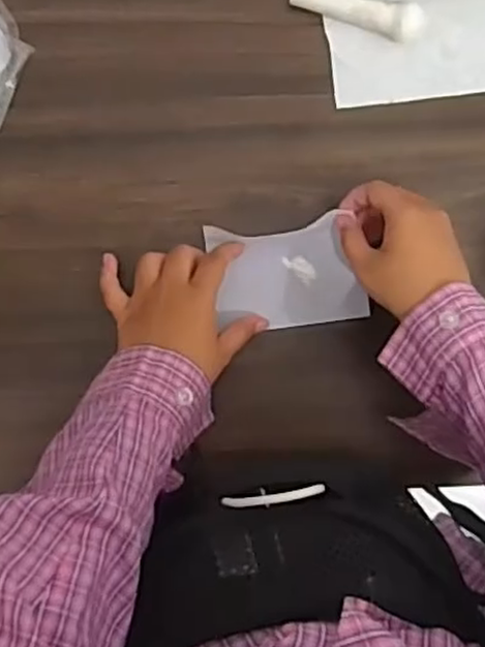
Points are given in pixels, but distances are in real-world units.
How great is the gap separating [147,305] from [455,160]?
0.790ft

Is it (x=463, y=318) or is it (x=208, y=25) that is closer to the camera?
(x=463, y=318)

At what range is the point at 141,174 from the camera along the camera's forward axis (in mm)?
503

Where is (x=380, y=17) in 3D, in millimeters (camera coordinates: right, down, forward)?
(96, -214, 479)

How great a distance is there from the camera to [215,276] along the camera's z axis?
46.7 centimetres

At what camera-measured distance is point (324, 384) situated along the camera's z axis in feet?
1.81

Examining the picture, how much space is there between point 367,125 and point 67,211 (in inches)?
8.79

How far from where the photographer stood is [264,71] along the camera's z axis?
0.50 metres

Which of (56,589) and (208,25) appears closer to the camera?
(56,589)

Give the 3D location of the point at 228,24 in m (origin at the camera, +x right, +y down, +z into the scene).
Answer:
(-0.010, -0.214, 0.494)

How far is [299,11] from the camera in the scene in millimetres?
497

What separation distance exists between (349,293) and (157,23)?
23.5cm

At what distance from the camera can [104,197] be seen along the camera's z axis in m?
0.51

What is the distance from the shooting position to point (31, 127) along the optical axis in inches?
19.71

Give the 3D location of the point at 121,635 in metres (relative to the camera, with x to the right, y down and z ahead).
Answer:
(-0.060, 0.154, 0.368)

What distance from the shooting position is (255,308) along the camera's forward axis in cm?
50.1

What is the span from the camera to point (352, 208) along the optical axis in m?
0.47

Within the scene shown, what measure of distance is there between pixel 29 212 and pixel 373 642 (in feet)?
1.16

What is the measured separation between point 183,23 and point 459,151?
0.22 meters

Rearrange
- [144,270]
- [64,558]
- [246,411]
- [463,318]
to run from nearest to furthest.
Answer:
[64,558], [463,318], [144,270], [246,411]

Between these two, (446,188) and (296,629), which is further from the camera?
(446,188)

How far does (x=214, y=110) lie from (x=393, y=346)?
21.4 cm

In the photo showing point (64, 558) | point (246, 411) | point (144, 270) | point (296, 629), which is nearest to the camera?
point (296, 629)
